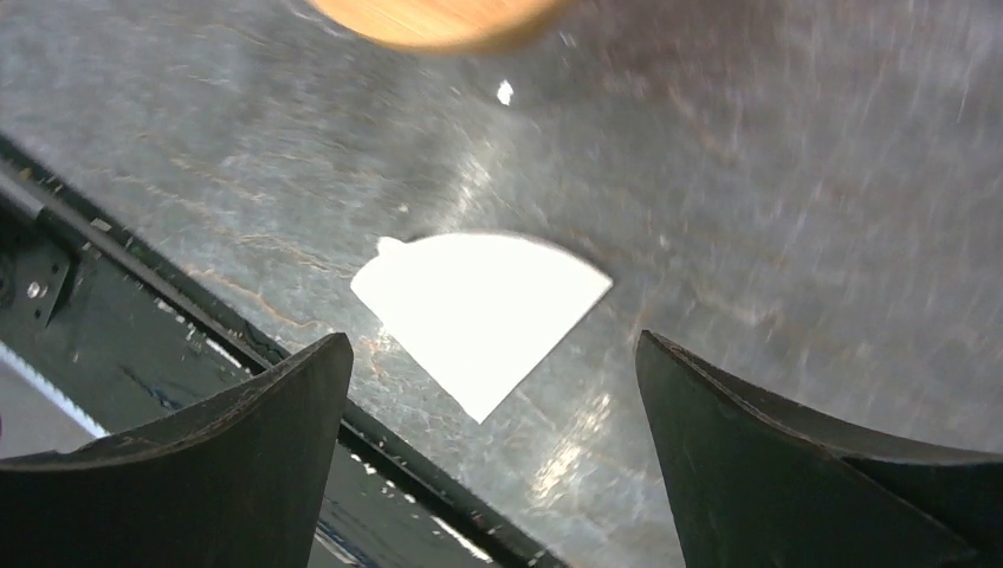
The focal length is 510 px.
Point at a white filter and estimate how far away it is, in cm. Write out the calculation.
Pixel: (478, 296)
Endpoints: (427, 238), (547, 354)
Apparent size = sqrt((547 - 427)**2 + (354 - 238)**2) = 167 px
True size ~ 9.7 cm
Depth = focal length * true size / apparent size = 510 * 9.7 / 167 = 29.6 cm
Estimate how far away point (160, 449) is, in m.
0.070
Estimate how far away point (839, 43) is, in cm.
24.0
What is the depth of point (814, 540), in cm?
6.7
